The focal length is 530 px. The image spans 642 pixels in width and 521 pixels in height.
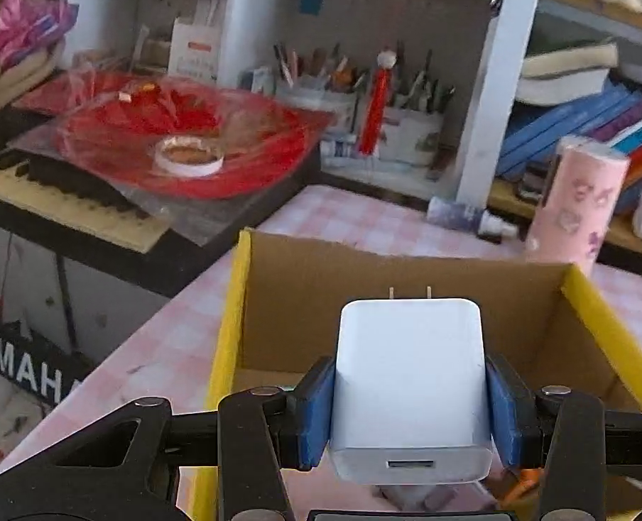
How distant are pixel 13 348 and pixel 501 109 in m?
0.929

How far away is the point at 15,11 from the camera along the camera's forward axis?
2.543 ft

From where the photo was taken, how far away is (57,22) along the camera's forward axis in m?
0.829

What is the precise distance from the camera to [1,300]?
1.109 metres

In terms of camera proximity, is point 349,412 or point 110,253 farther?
point 110,253

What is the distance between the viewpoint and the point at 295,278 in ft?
1.147

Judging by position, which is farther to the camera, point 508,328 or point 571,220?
point 571,220

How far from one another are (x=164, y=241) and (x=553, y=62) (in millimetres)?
517

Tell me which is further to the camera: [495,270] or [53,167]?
[53,167]

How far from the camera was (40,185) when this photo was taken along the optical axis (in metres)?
0.583

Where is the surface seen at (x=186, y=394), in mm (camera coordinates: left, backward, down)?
(98, -362, 94)

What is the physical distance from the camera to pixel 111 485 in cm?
6.9

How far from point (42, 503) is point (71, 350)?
1289 millimetres

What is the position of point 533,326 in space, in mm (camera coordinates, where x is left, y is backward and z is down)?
(-158, -373, 51)

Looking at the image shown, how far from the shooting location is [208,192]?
0.539m

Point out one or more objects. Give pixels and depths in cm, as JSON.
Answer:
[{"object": "keyboard piano", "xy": [1, 169], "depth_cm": 60.4}, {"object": "open yellow cardboard box", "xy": [229, 317], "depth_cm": 25.8}, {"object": "white plug charger", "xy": [409, 380], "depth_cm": 13.3}]

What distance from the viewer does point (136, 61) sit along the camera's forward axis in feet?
3.199

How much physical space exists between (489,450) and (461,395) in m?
0.016
